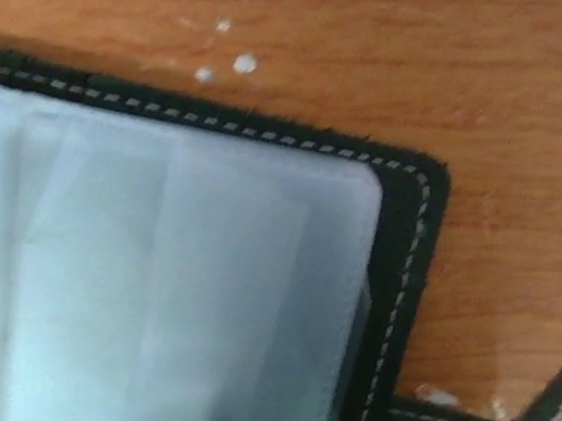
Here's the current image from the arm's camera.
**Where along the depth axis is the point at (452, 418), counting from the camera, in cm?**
Roughly 9.9cm.

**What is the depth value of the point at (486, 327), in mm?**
Roughly 97mm.

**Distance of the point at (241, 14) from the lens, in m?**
Roughly 0.092m.

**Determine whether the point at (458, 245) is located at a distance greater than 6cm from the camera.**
Yes.

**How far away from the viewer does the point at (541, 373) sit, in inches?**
Roughly 3.9in.

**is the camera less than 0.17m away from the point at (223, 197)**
Yes.

